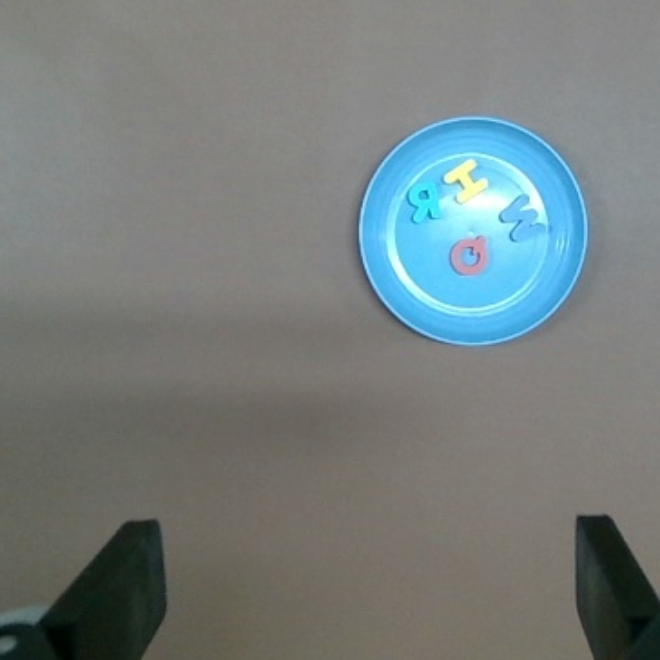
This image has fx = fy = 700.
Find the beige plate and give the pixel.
not in view
